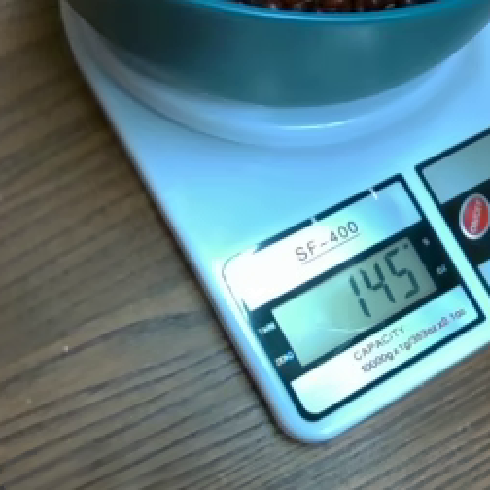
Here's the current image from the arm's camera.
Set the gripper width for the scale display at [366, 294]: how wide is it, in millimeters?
Around 21 millimeters across.

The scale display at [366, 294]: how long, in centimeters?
5.0 centimeters.

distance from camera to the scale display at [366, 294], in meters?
0.201 meters or so.

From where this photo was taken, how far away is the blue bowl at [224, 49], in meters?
I'd say 0.142 meters.

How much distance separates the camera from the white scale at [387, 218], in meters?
Close to 0.206 meters.

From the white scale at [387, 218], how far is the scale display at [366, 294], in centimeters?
About 2.6 centimeters, straight-line.

